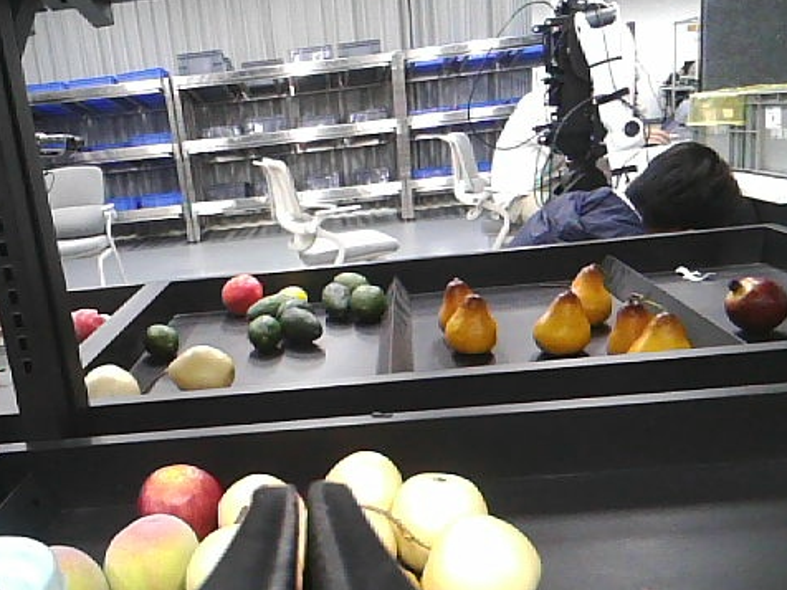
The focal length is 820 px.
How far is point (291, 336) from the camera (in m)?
1.326
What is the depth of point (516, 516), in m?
0.737
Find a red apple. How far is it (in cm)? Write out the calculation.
Position in the image: (756, 299)
Endpoints: (757, 276), (757, 333)
Size in the image = 333 − 276 = 57 px
Real size ≈ 7.7 cm
Depth = focal length × real size / size in the image = 820 × 7.7 / 57 = 110.8 cm
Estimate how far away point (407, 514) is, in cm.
64.8
